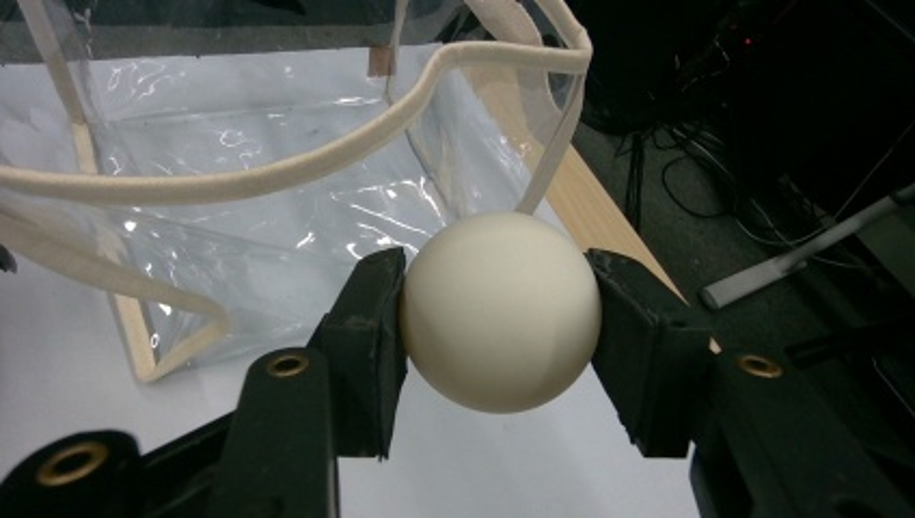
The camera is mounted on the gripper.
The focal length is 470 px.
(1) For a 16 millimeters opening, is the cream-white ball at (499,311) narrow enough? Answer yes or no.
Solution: no
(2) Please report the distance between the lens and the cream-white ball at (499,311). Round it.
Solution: about 0.08 meters
